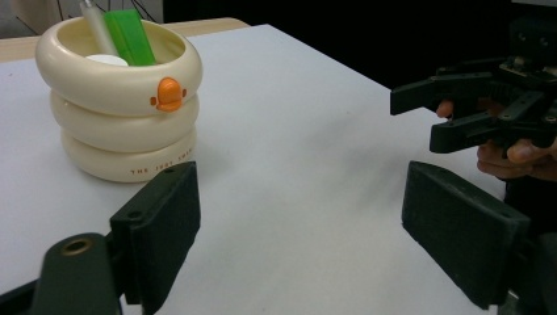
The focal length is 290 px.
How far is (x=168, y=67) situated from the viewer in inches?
7.21

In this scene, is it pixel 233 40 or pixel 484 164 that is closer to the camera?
pixel 484 164

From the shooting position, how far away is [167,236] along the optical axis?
0.072 metres

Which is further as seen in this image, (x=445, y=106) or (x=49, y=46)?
(x=445, y=106)

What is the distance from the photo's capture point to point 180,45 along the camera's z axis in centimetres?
22.2

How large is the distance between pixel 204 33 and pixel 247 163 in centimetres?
36.6

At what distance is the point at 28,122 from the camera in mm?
247

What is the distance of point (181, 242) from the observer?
82 mm

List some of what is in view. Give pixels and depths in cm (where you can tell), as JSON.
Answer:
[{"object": "cream ring-stacked holder", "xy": [118, 104]}, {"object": "grey stick", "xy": [97, 25], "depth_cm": 20.3}]

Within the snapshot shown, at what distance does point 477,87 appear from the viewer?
0.822 feet

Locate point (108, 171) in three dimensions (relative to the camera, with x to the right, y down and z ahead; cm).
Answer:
(-12.5, 1.0, 20.8)

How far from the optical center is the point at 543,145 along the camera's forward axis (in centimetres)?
20.4

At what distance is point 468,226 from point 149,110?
7.01 inches

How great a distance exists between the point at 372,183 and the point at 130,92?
24.7cm

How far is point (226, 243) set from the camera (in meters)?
0.213

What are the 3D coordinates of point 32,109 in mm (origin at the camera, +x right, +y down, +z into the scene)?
(-226, -44, 259)

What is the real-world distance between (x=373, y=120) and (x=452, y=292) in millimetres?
248

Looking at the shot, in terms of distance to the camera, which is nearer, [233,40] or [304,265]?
[304,265]
